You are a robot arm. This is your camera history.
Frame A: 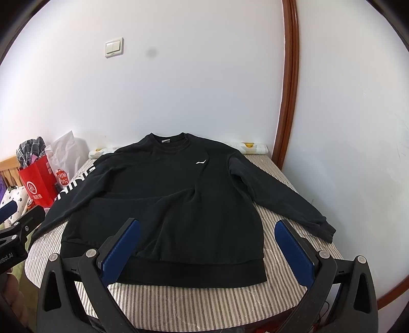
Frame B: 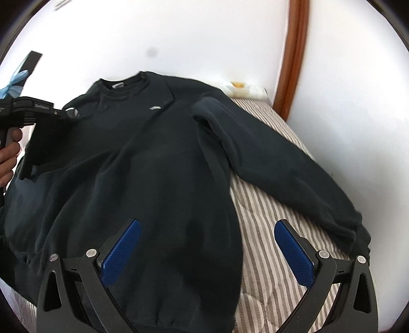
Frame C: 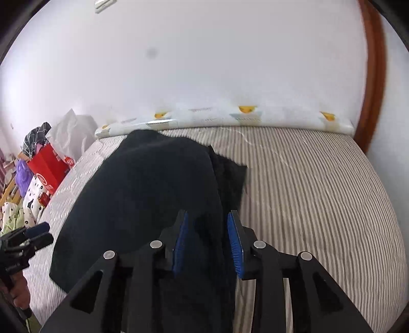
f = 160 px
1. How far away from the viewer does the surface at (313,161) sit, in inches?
10.8 inches
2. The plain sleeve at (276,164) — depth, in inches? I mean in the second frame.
9.5 inches
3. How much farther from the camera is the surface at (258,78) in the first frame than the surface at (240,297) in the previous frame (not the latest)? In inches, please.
21.7 inches
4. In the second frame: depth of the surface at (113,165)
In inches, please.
7.8 inches
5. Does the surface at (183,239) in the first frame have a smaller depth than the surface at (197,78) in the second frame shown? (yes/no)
yes
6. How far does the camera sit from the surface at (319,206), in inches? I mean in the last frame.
8.0 inches
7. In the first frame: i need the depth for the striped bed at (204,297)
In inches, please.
8.8 inches
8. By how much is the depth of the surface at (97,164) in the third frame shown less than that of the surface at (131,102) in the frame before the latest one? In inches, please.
2.1 inches
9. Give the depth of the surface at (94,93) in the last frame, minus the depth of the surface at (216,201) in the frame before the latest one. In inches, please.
10.6 inches
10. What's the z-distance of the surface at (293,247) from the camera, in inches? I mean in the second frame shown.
3.1 inches
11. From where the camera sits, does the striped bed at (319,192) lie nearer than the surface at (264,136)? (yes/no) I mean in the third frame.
yes
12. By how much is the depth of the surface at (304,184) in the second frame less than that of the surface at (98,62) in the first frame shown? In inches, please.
10.9 inches
